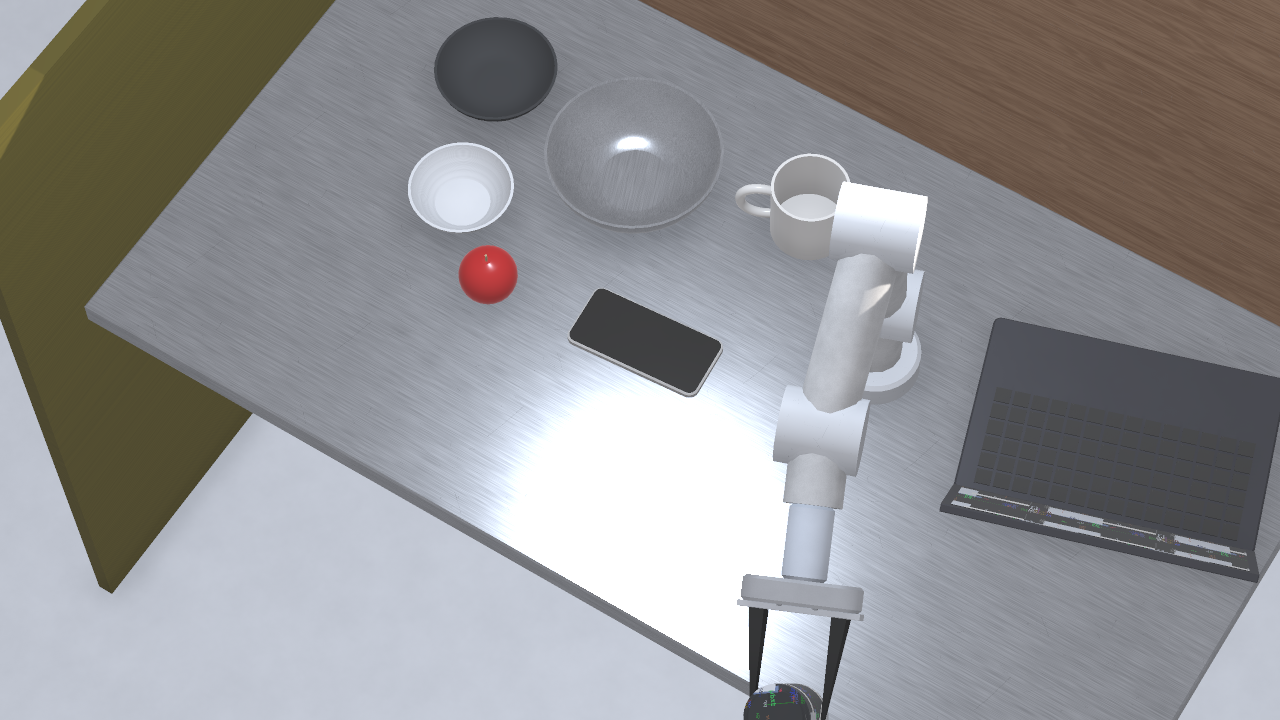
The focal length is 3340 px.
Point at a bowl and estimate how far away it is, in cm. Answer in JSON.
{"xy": [460, 187], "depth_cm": 350.4}
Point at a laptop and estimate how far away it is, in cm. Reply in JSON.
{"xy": [1119, 448], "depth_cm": 333.0}
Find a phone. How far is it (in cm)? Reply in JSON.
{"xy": [645, 342], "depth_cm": 340.4}
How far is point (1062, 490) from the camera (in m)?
3.308
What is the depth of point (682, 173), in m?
3.505
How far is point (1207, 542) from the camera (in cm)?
326.0
